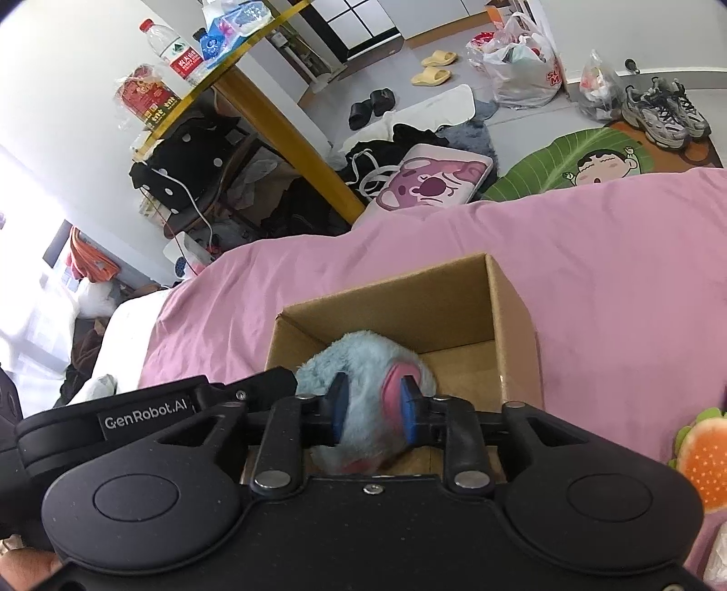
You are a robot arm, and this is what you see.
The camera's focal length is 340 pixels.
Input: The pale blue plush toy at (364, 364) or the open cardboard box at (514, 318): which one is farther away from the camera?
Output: pale blue plush toy
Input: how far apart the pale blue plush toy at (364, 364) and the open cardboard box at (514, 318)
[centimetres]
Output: 9
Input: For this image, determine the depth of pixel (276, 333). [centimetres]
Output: 22
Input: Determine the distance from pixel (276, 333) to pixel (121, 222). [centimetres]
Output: 133
